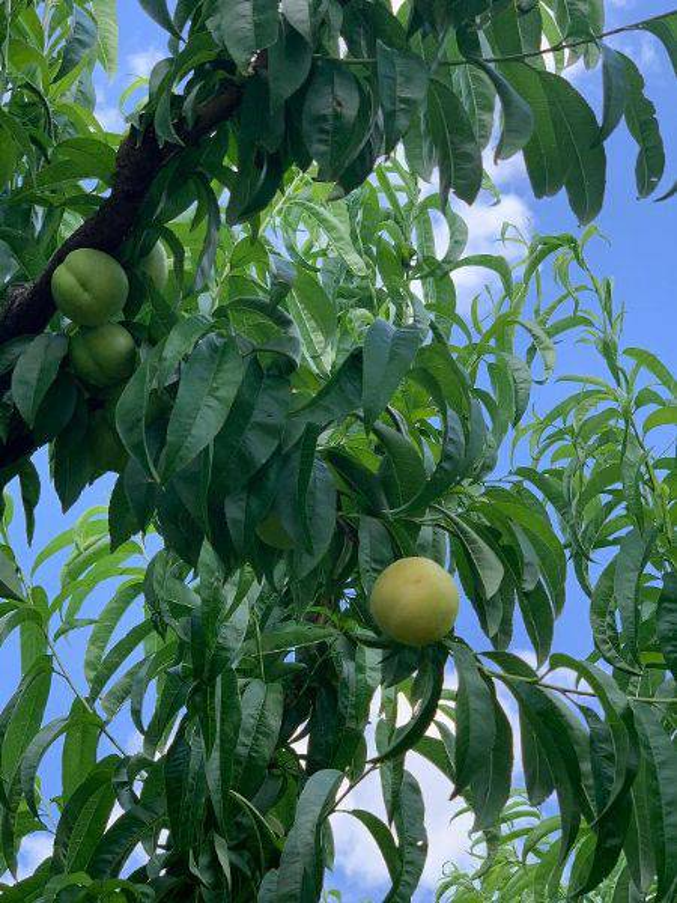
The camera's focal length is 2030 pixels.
(1) How wide do my fingers need to spread to hold the green peach at <414, 601>?
A) 0.06 meters
B) 0.11 meters
Solution: A)
(2) Can you tell how far the green leaf at <223, 742> is from the camera?
A) 1.52 meters
B) 0.82 meters
Solution: A)
(3) From this vantage point, how far off is the dark green leaf at <200, 401>?
A) 1.41 meters
B) 0.77 meters
C) 0.42 meters
Solution: A)
(4) What is the true 3D distance from the green peach at <414, 601> to the green leaf at <223, 742>?
A) 0.28 meters
B) 0.18 meters
Solution: B)
